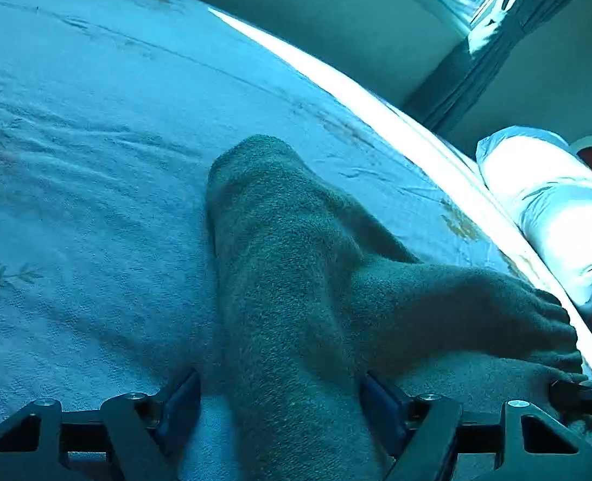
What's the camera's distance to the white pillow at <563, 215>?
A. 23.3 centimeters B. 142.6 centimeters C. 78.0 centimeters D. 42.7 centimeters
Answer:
C
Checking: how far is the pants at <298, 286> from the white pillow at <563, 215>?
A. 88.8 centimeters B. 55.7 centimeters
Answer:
A
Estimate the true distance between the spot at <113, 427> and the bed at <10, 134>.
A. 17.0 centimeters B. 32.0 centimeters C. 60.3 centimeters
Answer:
A
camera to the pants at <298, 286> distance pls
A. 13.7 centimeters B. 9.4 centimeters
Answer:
A
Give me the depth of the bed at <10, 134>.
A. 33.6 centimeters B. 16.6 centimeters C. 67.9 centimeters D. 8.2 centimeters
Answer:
B
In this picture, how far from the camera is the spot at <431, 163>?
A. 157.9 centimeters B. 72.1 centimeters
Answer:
B
